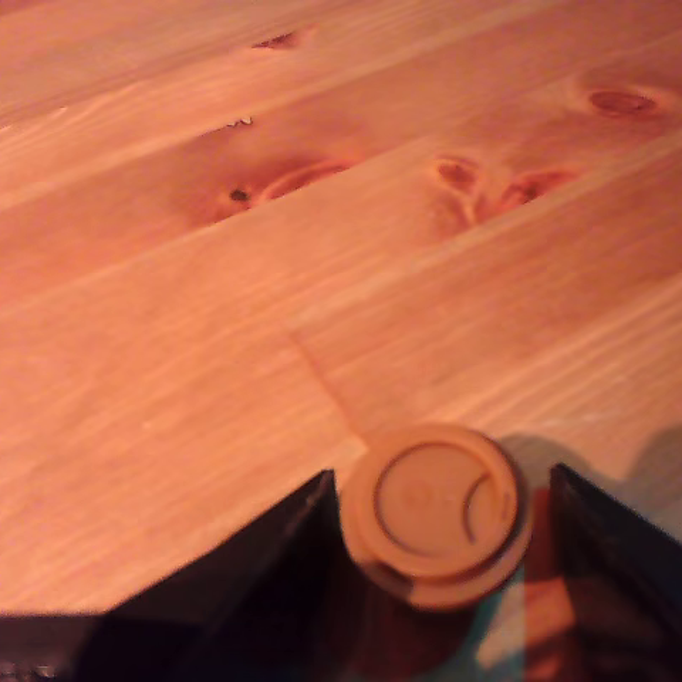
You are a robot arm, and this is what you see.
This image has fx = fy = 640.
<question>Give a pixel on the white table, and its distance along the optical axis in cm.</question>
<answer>I can't spot any white table.</answer>
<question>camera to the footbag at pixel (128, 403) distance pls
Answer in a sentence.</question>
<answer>I can't tell, because I don't see any footbag.</answer>
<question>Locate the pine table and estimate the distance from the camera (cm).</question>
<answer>(382, 213), 19.3 cm</answer>
